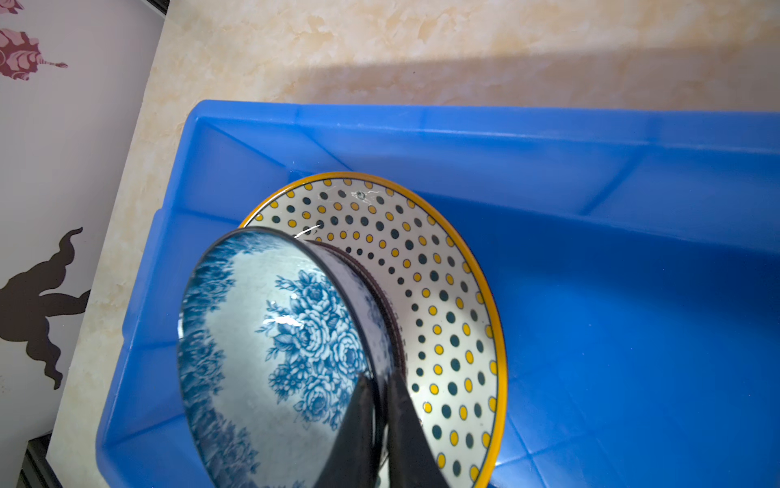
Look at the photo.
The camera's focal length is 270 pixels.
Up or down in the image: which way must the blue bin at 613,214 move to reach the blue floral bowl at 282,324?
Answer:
Down
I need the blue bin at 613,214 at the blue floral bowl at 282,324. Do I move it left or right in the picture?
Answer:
Left
